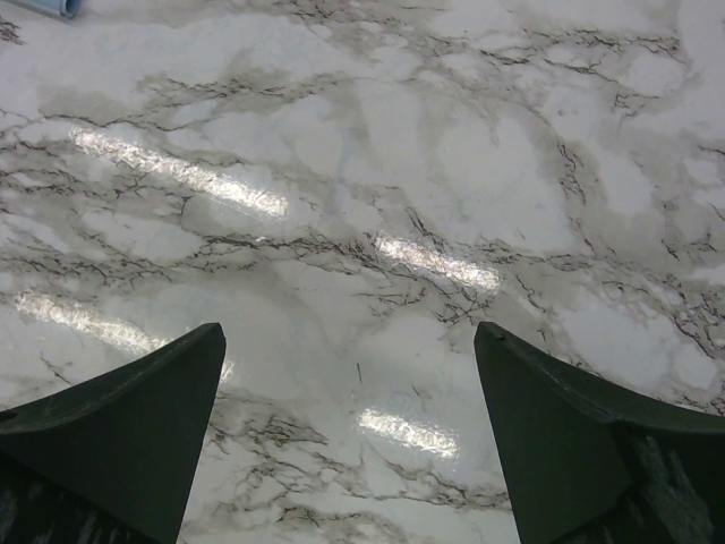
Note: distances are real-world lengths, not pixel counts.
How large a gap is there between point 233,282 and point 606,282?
0.771 feet

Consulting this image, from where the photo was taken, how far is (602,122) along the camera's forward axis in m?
0.278

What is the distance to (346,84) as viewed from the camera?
0.273 meters

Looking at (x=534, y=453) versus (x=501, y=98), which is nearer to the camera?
(x=534, y=453)

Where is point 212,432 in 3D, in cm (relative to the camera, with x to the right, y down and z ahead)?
(-9.6, 9.9, 27.8)

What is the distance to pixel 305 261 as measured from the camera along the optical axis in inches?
10.87

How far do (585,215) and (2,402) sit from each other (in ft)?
1.258

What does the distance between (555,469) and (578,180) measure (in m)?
0.235

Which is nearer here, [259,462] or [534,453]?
[534,453]

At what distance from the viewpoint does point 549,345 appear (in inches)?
11.08

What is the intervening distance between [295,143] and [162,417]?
0.204m

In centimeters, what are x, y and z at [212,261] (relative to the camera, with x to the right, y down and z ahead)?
(-9.5, -0.8, 27.5)

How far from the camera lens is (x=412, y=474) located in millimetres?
282

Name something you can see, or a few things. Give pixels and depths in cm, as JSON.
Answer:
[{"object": "marble table", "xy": [374, 136], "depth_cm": 27.5}]

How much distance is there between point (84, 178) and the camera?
27.1 centimetres

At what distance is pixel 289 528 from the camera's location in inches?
11.06

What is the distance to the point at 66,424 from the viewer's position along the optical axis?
0.073 m
